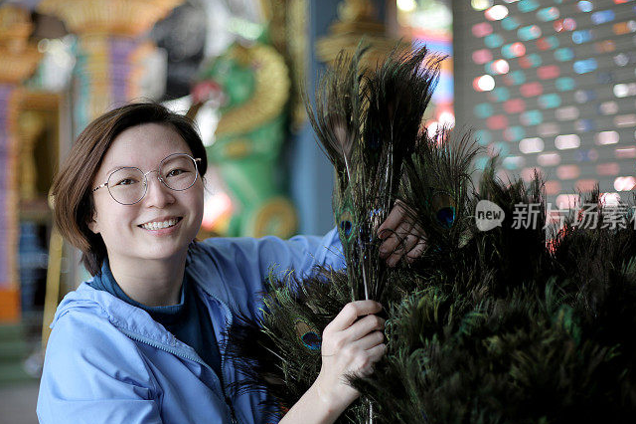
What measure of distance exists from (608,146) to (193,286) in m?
1.15

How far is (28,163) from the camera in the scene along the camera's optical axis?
10.2 m

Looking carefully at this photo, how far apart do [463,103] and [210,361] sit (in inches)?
56.6

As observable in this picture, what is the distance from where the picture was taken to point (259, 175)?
3.69 m

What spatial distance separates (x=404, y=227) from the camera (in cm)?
111

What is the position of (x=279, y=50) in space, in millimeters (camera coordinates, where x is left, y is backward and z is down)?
(170, -3637, -717)

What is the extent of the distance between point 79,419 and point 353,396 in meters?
0.41

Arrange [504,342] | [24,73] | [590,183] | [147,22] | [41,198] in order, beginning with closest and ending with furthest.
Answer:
1. [504,342]
2. [590,183]
3. [147,22]
4. [24,73]
5. [41,198]

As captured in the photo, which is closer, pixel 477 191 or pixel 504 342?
pixel 504 342

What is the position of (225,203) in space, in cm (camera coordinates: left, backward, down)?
(50, -443, -5)

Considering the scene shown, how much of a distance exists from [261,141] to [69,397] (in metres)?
2.54

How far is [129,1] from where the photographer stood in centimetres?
463

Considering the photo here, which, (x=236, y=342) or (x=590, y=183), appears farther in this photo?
(x=590, y=183)

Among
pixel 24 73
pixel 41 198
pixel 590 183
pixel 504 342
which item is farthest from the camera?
pixel 41 198

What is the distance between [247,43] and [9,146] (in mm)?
4915

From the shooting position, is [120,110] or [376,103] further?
[120,110]

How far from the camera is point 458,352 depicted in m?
0.87

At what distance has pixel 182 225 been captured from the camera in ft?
4.42

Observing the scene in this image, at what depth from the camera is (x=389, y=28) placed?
12.0 feet

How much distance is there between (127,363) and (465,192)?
0.56 m

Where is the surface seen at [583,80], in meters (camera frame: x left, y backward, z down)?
(-0.69, -2.15, -0.34)

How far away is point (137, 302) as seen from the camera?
1.41 metres

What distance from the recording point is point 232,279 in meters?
1.58
